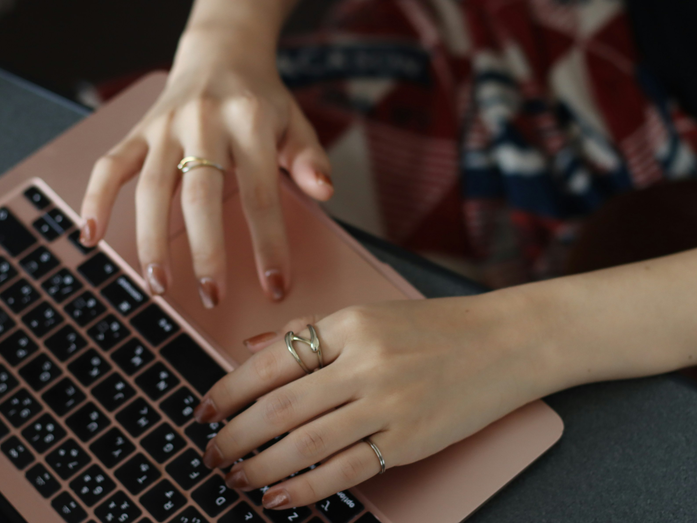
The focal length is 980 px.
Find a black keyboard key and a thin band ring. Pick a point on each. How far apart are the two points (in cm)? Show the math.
Black keyboard key: at (193, 363), depth ≈ 51.5 cm
Thin band ring: at (308, 343), depth ≈ 49.6 cm
Offset across the image ≈ 6.3 cm
Depth offset = 51.5 - 49.6 = 1.9 cm
Distance = √(offset across the image² + depth offset²) = √(6.3² + 1.9²) = 6.6 cm
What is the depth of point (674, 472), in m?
0.495
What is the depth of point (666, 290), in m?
0.529
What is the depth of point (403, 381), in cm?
49.5
